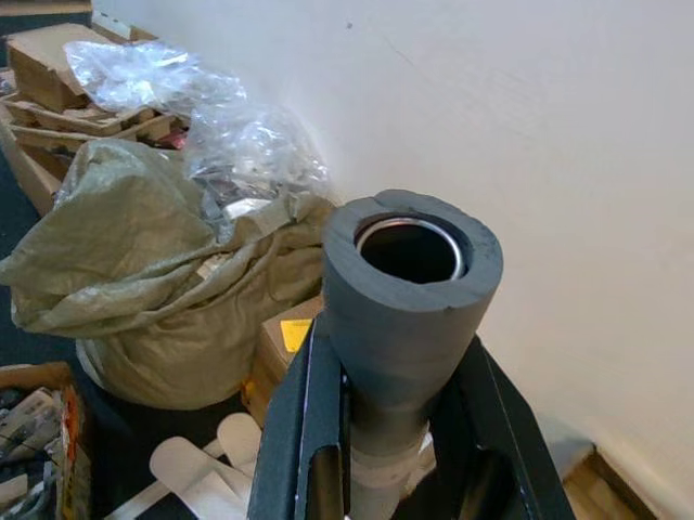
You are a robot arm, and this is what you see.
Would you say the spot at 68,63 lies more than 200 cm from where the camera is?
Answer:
No.
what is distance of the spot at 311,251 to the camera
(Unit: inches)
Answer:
About 34.5 in.
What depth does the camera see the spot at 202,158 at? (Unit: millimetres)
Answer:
I'd say 884 mm.
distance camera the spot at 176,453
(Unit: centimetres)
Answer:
About 88.7 cm.
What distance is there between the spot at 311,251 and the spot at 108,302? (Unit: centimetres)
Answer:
The distance is about 37.4 cm.
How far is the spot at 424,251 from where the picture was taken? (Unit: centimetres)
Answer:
Roughly 7.5 cm.
